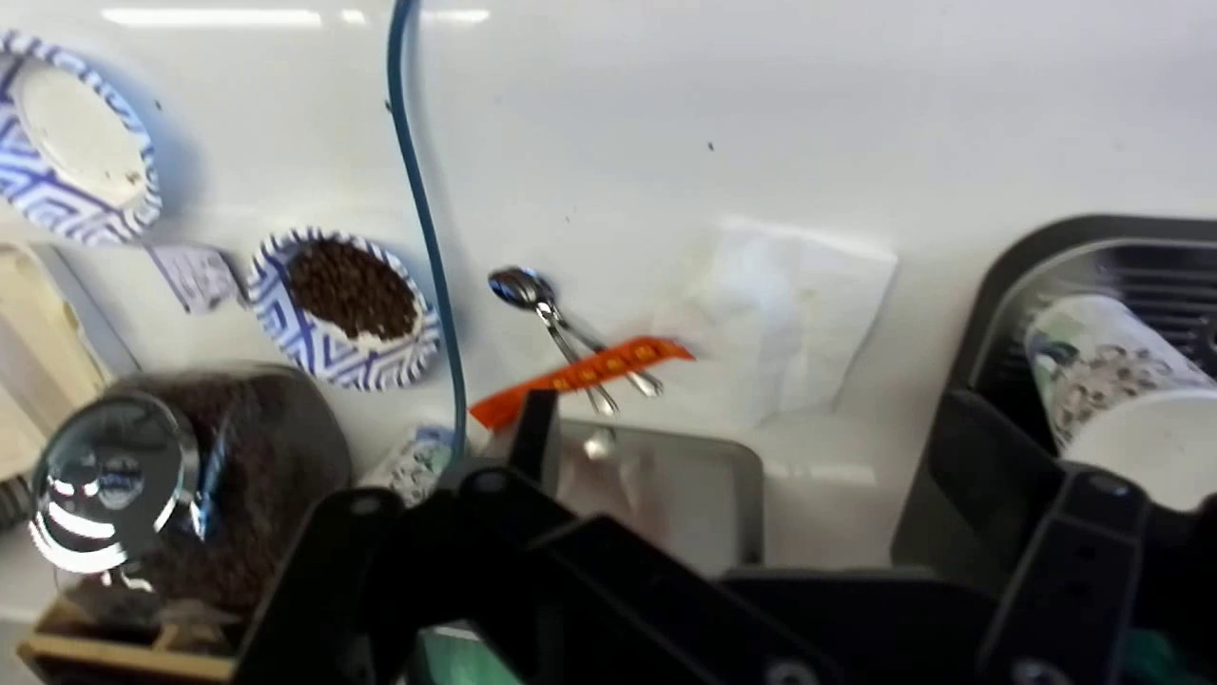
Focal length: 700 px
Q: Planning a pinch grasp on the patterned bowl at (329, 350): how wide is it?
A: 15.3 cm.
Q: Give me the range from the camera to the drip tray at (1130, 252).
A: 41.8 cm.
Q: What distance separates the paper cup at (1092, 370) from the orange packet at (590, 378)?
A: 33.1 cm.
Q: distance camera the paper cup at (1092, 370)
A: 36.8 cm.
